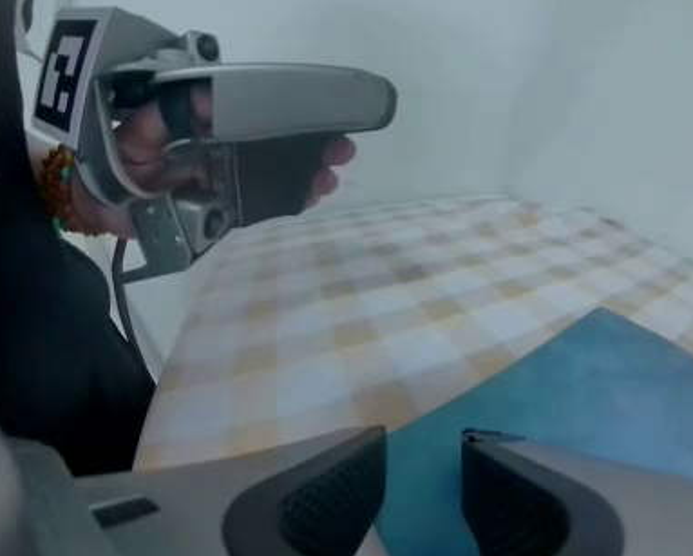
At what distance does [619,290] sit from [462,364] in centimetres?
19.6

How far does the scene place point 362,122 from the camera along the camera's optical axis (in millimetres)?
114

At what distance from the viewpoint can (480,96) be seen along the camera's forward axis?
500 millimetres

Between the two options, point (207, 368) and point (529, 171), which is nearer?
point (207, 368)

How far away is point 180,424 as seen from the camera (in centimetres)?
15.3

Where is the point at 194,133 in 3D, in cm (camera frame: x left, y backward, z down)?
(6.8, -11.1, -6.2)

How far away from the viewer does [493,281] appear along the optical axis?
9.19 inches

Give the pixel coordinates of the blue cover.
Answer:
[637, 390]

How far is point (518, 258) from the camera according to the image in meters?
0.267

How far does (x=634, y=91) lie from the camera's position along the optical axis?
221 millimetres

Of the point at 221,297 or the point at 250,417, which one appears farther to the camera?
the point at 221,297

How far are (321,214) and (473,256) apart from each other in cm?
32.7

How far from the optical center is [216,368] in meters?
0.195

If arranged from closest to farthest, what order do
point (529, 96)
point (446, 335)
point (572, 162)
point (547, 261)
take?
point (446, 335), point (547, 261), point (572, 162), point (529, 96)

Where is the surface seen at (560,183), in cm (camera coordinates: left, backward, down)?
(-40.8, -41.7, -19.8)

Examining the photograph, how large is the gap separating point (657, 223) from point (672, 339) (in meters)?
0.276

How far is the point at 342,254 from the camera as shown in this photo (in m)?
0.341

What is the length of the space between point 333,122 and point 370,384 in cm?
13.9
